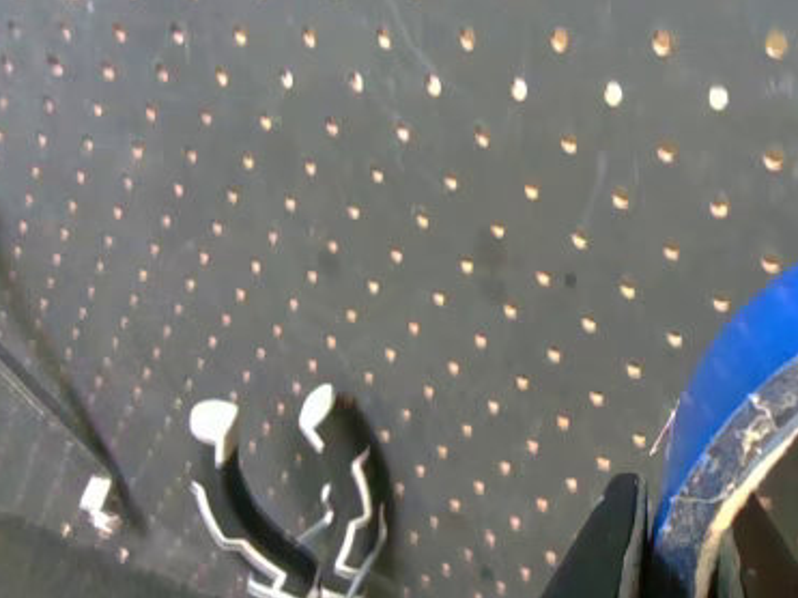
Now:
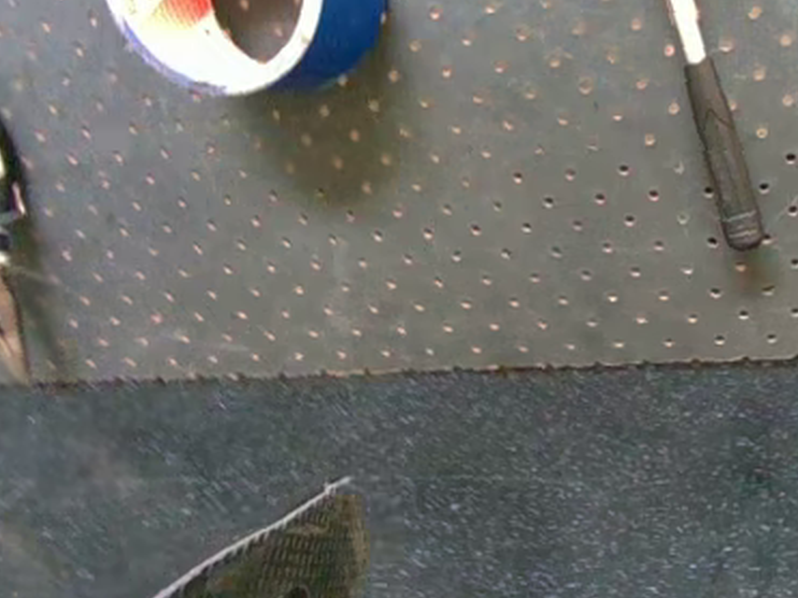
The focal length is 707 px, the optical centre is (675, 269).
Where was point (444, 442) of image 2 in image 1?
out of view
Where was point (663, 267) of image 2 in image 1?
out of view
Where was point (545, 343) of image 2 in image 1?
out of view
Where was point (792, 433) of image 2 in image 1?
out of view
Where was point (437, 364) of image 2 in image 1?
out of view
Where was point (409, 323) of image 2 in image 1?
out of view
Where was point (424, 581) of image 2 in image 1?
out of view
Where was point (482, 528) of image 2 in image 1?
out of view
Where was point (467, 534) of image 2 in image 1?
out of view
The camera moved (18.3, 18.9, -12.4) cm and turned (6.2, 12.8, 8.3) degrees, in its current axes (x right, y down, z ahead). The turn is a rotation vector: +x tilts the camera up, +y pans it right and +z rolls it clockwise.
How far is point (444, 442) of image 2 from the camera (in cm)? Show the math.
In image 1: out of view, so can't triangulate
Estimated depth ≈ 33.5 cm
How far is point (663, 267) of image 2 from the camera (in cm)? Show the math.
In image 1: out of view, so can't triangulate
Estimated depth ≈ 34.6 cm
